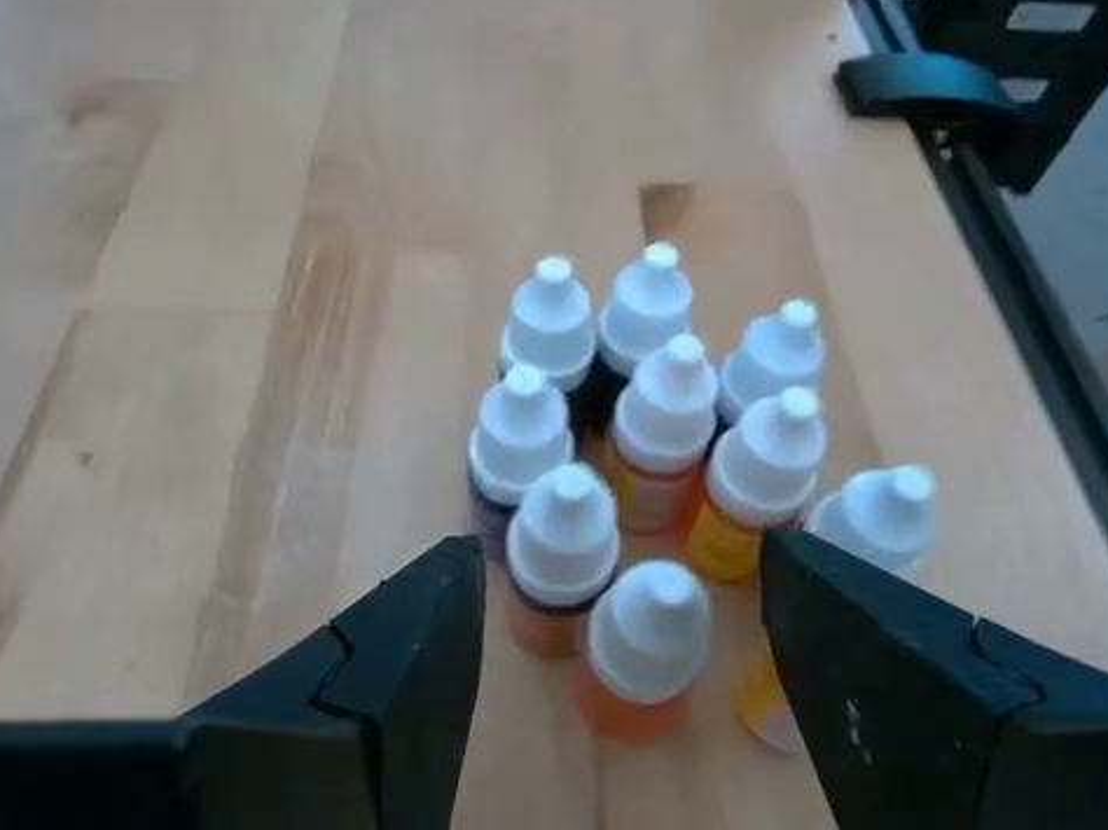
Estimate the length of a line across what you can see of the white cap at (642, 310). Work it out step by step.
True size ≈ 2.0 cm
Edges: (600, 349), (683, 274)
Apparent size = √((683 − 600)² + (349 − 274)²) = 112 px
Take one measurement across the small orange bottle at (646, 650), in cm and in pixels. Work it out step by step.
True size ≈ 1.7 cm
Edges: (587, 636), (703, 665)
Apparent size = √((703 − 587)² + (665 − 636)²) = 120 px
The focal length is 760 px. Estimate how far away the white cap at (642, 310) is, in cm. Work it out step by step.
Distance from the camera = focal length × true size ÷ apparent size = 760 × 2.0 ÷ 112 = 13.6 cm
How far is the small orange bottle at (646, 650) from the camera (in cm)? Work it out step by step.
Distance from the camera = focal length × true size ÷ apparent size = 760 × 1.7 ÷ 120 = 10.8 cm
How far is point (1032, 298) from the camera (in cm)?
19.8
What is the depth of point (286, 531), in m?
0.150
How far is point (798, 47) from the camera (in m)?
0.265
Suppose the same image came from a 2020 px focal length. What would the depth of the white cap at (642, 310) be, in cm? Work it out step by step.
Distance from the camera = focal length × true size ÷ apparent size = 2020 × 2.0 ÷ 112 = 36.1 cm
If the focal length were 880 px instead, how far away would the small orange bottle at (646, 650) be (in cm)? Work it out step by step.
Distance from the camera = focal length × true size ÷ apparent size = 880 × 1.7 ÷ 120 = 12.5 cm
